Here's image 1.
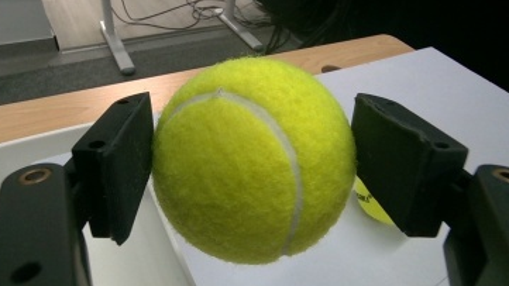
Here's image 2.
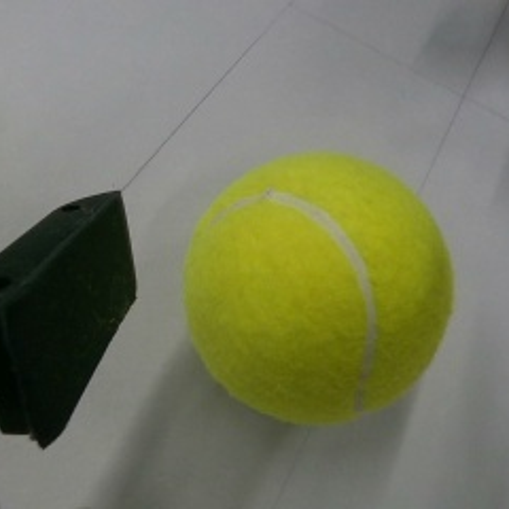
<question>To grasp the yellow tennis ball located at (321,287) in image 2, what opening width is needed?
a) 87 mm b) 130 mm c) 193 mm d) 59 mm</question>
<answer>d) 59 mm</answer>
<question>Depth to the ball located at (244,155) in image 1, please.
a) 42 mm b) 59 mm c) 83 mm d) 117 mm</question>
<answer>c) 83 mm</answer>
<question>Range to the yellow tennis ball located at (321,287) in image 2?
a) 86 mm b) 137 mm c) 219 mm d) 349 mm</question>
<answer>a) 86 mm</answer>
